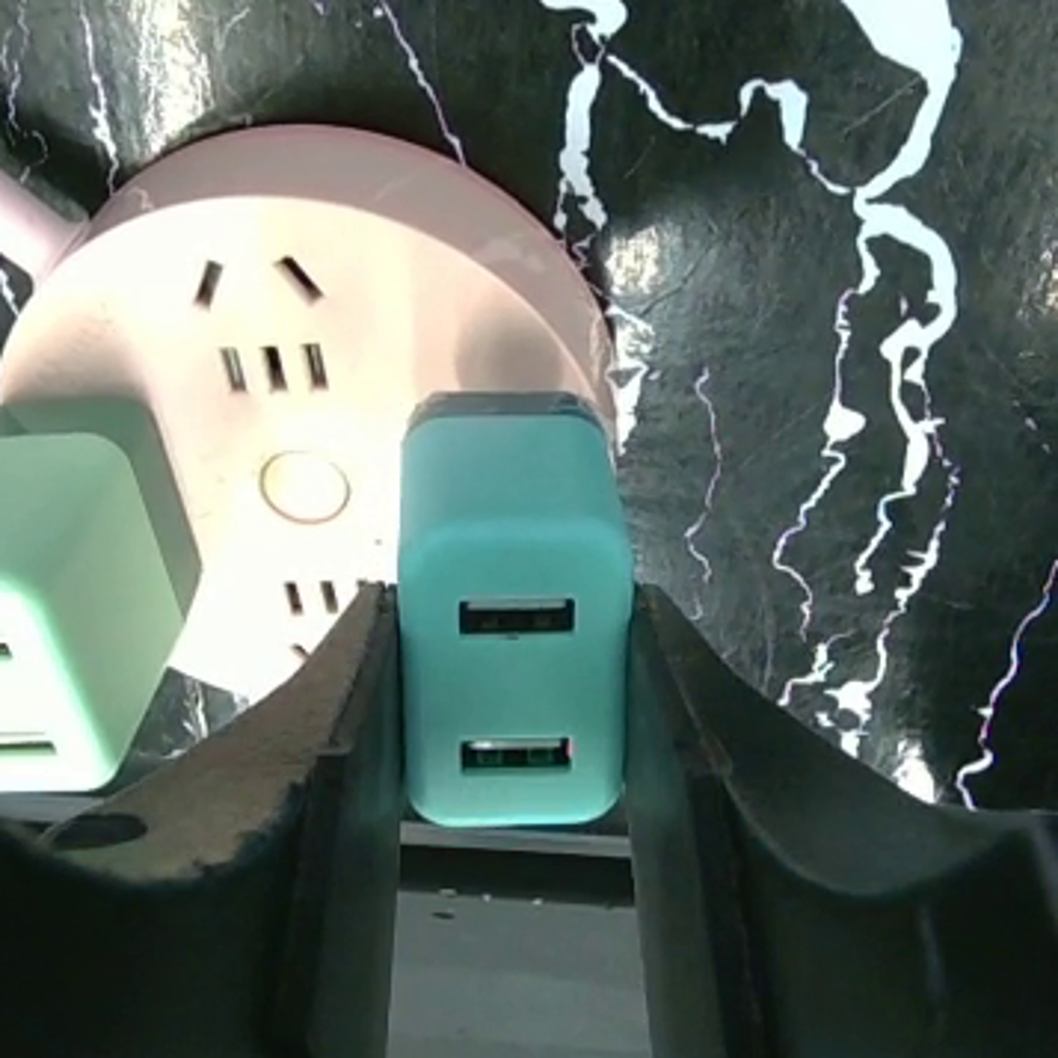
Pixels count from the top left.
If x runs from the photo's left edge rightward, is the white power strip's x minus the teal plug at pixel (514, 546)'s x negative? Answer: yes
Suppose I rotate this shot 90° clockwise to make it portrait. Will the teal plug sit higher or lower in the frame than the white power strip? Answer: lower
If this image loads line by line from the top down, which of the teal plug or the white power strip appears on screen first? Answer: the white power strip
